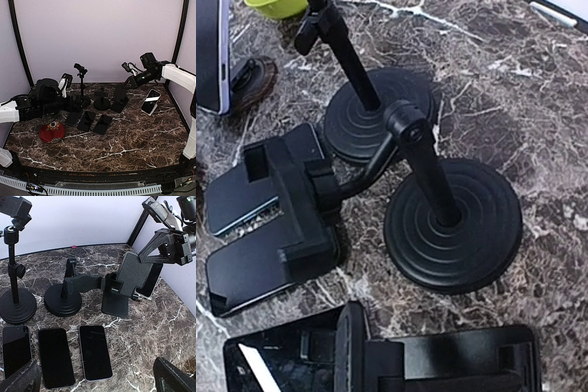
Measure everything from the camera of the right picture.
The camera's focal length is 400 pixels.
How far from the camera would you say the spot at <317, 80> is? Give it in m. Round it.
Around 0.44 meters.
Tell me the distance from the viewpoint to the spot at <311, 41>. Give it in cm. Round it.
Around 26 centimeters.
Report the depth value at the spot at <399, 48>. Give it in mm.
Around 425 millimeters.
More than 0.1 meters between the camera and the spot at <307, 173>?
Yes.
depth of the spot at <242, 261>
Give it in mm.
Around 360 millimeters.
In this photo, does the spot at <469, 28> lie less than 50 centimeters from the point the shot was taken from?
Yes.
